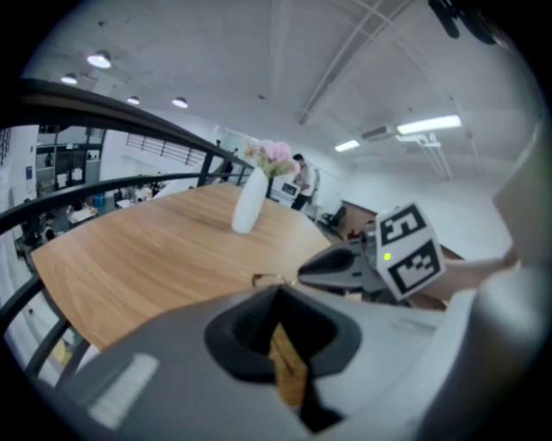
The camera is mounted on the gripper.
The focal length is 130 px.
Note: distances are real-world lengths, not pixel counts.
From the spot at pixel (x=379, y=205) to the spot at pixel (x=293, y=114) it is 4.17 m.
From the spot at pixel (x=267, y=243) to the spot at pixel (x=329, y=230) it is 5.04 m.
From the spot at pixel (x=337, y=214) to the spot at pixel (x=205, y=130) it is 5.98 m.
Of the spot at pixel (x=267, y=243) and the spot at pixel (x=205, y=130), the camera is closer to the spot at pixel (x=267, y=243).
The spot at pixel (x=293, y=114) sits 3.81 m from the camera.
The depth of the spot at pixel (x=247, y=114) is 3.92 m.
Checking the spot at pixel (x=329, y=230) against the spot at pixel (x=379, y=205), the one with less depth is the spot at pixel (x=379, y=205).
